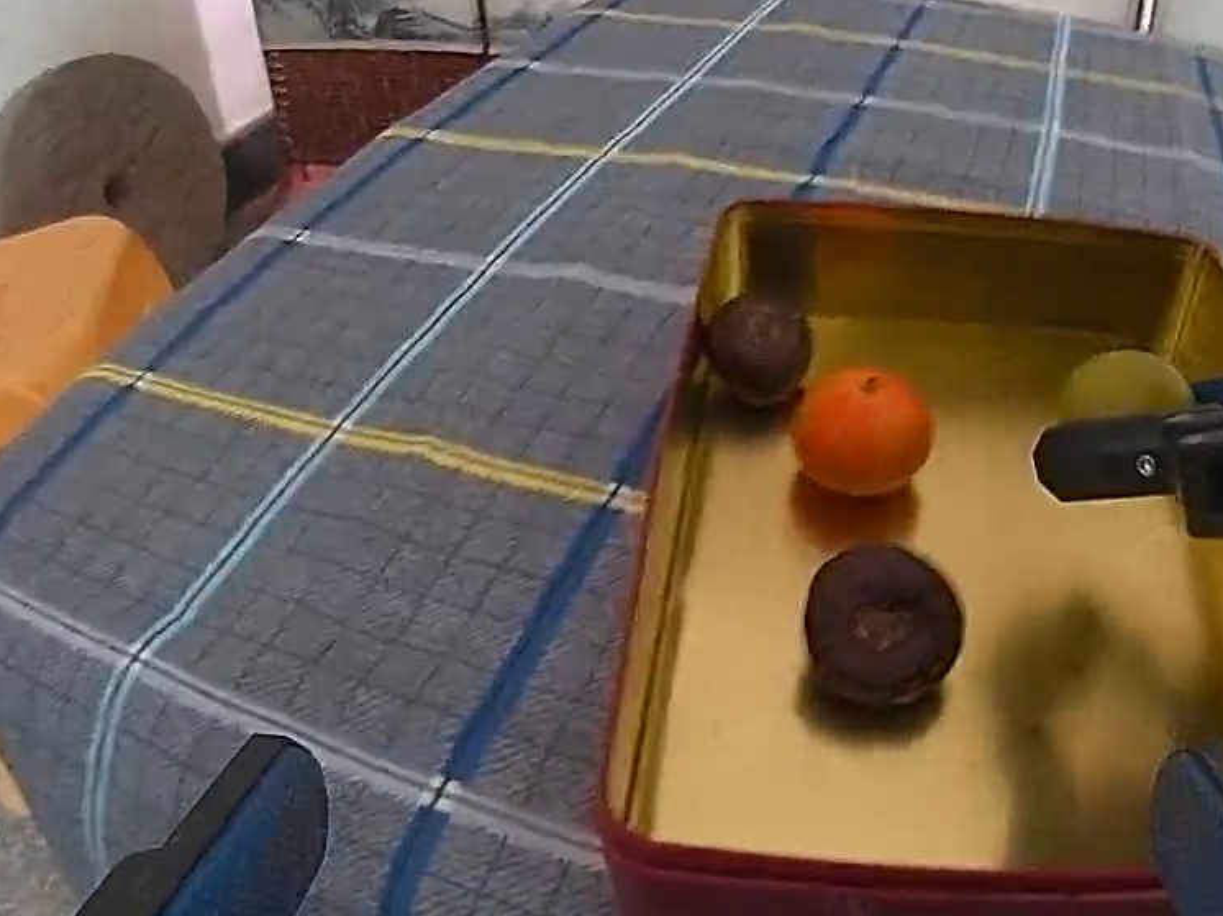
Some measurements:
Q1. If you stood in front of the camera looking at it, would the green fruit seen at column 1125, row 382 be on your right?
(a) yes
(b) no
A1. (b)

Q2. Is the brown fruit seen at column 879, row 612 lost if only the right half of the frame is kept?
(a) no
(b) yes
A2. (a)

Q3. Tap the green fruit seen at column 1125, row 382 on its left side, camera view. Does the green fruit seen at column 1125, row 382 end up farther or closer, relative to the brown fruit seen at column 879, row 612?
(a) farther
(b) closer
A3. (a)

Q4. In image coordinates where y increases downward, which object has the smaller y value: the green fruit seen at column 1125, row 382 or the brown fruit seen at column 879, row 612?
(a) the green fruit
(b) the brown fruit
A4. (a)

